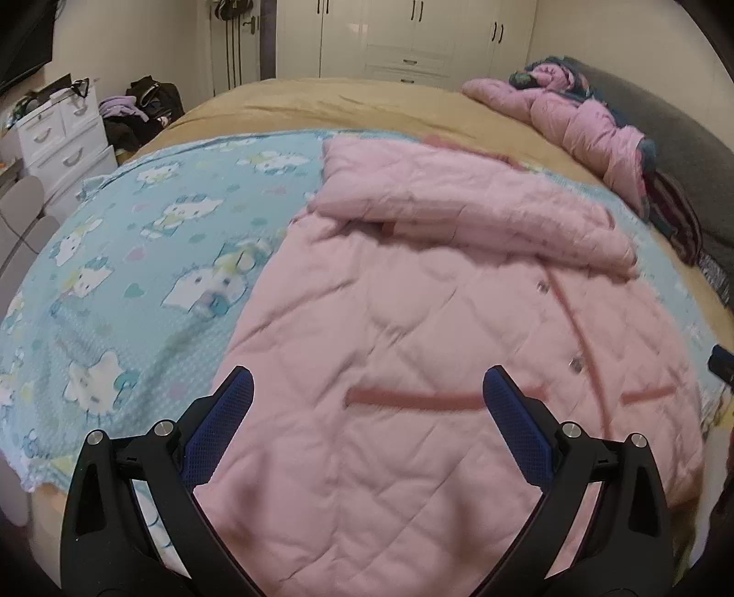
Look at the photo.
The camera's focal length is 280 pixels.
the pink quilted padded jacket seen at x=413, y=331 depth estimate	198 mm.
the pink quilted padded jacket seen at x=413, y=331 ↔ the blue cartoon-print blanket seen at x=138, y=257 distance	323 mm.
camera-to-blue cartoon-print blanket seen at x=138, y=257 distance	258 mm.
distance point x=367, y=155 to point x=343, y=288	203 mm.
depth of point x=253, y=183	382 mm.
